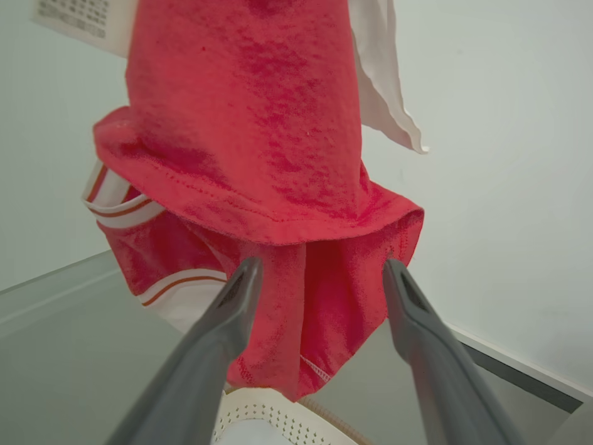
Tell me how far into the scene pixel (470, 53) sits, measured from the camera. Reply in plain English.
Approximately 0.504 m.
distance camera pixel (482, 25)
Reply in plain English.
0.482 m.
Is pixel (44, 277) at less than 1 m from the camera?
yes
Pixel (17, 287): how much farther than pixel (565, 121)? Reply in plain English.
It's 0.220 m deeper.
